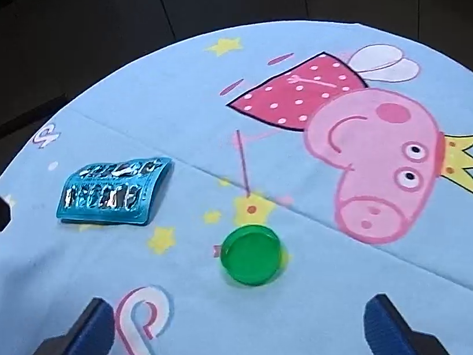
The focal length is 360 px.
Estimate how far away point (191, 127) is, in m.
0.322
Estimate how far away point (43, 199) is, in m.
0.313
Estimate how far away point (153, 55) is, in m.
0.460
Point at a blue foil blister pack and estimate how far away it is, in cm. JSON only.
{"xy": [114, 193], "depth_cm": 27.2}
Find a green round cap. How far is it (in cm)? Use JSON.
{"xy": [253, 255], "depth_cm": 21.6}
